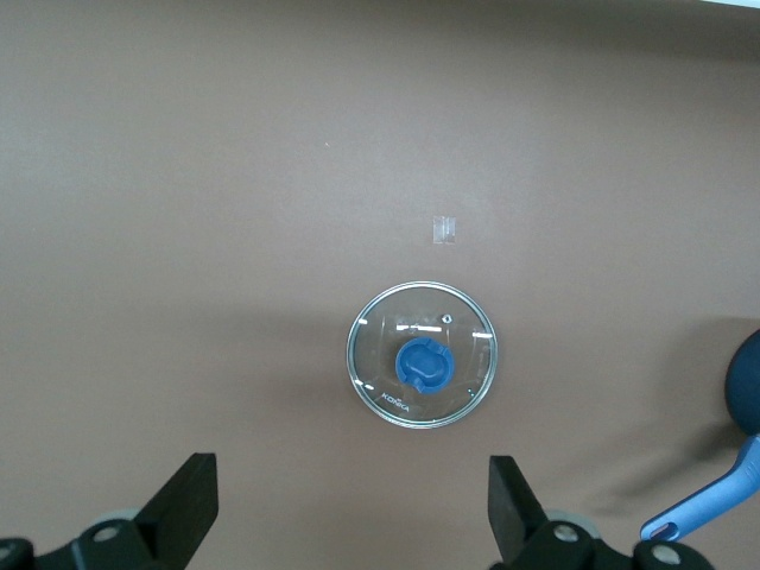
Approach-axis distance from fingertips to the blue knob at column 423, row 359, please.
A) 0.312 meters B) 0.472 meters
A) 0.312 meters
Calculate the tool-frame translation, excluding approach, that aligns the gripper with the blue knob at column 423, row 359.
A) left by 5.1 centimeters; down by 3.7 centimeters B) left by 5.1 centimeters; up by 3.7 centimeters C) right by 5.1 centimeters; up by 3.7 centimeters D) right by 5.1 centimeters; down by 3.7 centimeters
D) right by 5.1 centimeters; down by 3.7 centimeters
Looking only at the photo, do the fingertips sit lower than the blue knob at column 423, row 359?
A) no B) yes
B) yes
